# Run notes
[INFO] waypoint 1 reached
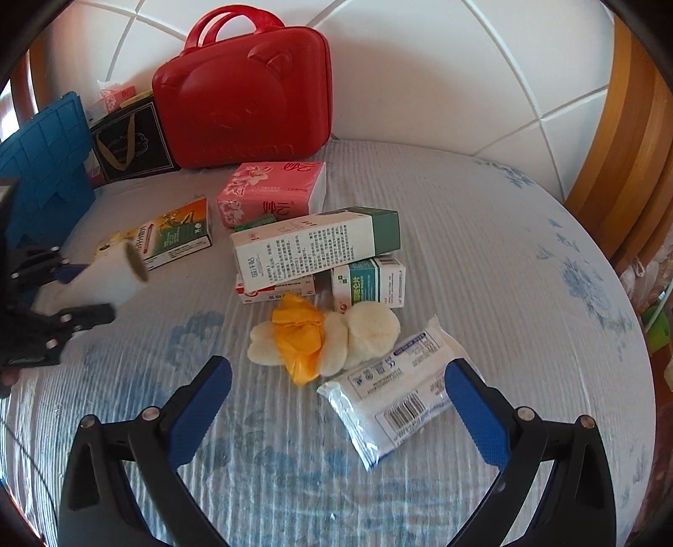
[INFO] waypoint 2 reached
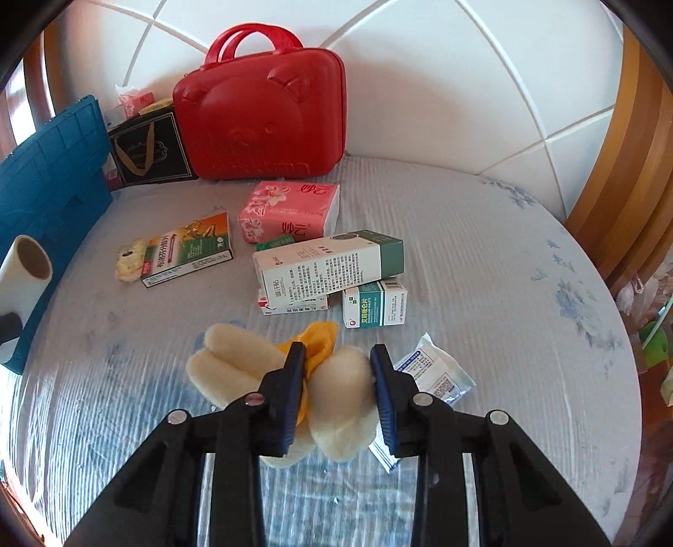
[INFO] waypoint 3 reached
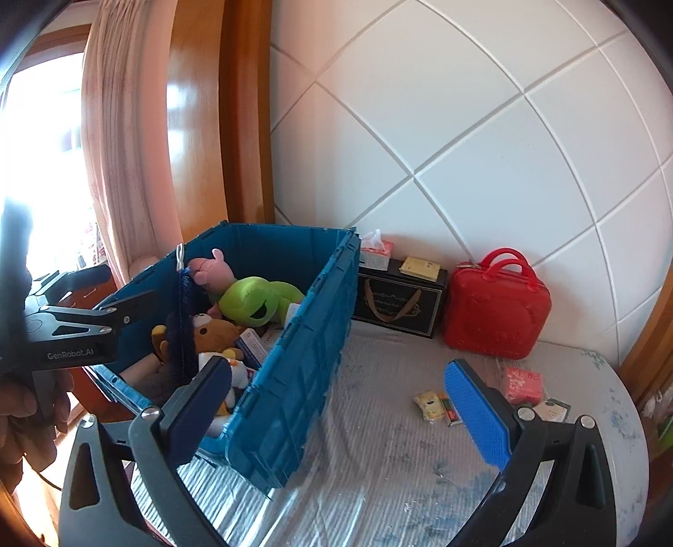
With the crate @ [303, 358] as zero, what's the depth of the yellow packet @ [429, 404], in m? 0.203 m
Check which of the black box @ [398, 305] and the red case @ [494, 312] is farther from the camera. the black box
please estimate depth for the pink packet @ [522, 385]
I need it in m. 0.486 m
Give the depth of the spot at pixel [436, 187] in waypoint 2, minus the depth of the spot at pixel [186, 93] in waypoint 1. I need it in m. 0.175 m
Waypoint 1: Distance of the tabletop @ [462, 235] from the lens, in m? 0.296 m
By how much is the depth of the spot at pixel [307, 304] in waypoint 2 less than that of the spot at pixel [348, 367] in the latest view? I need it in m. 0.380 m
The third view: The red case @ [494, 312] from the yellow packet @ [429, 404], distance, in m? 0.280 m
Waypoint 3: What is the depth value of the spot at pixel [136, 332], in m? 0.417 m
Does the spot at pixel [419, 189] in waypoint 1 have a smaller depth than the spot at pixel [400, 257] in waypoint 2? nope
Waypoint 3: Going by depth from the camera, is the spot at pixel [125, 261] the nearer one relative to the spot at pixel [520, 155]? nope
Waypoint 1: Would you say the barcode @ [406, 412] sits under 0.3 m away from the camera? yep
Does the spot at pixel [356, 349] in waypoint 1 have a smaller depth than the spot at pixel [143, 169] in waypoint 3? yep
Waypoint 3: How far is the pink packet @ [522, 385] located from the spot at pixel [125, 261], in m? 1.734 m
